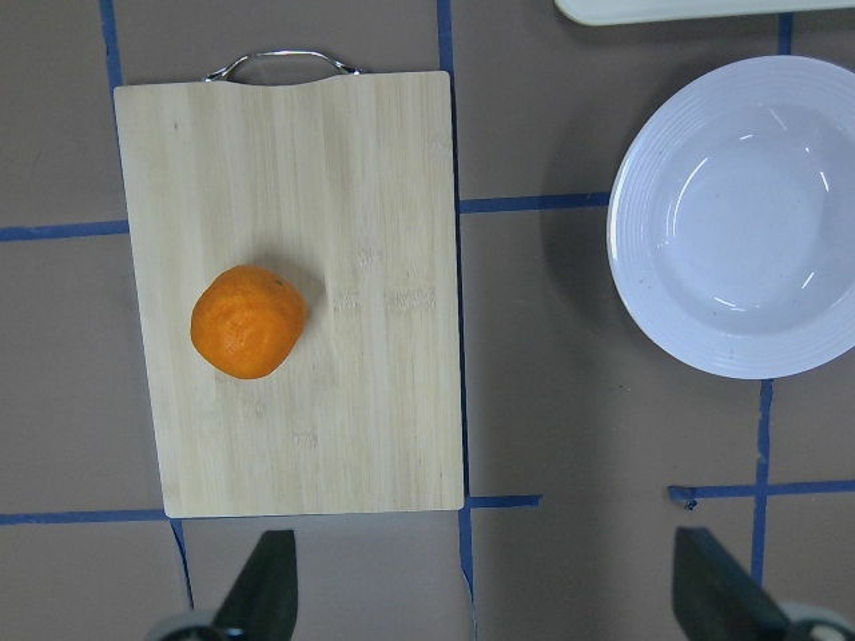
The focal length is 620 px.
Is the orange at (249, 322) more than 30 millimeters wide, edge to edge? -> yes
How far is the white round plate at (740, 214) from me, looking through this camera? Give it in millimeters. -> about 457 millimeters
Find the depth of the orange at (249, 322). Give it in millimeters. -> about 409 millimeters
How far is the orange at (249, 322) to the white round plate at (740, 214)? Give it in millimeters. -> about 362 millimeters
